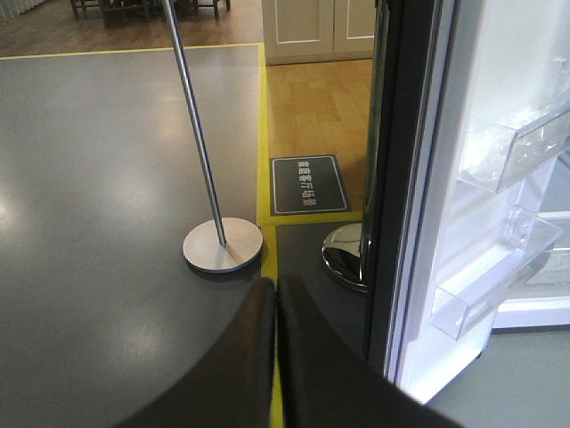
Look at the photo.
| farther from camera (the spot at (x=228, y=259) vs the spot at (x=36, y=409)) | The spot at (x=228, y=259) |
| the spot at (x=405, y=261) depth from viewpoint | 62 centimeters |
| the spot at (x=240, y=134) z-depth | 227 centimeters |
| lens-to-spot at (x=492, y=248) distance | 79 centimeters |
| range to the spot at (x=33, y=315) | 133 centimeters |
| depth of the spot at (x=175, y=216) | 170 centimeters |
